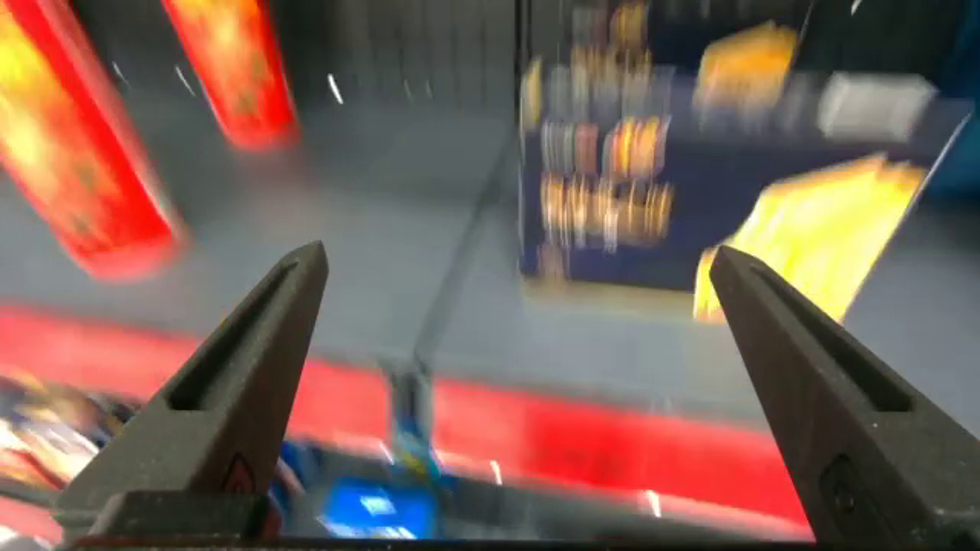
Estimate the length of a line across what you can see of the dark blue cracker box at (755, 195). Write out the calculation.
Real size ~ 16.4 cm
Edge pixels: (520, 188), (914, 201)
Apparent size = sqrt((914 - 520)**2 + (201 - 188)**2) = 394 px
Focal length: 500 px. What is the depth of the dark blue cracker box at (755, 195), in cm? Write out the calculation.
Depth = focal length * real size / apparent size = 500 * 16.4 / 394 = 20.8 cm
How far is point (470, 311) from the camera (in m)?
0.268
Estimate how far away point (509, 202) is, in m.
0.346
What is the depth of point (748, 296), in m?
0.105
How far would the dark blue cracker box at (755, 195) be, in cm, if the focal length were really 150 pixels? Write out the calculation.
Depth = focal length * real size / apparent size = 150 * 16.4 / 394 = 6.2 cm
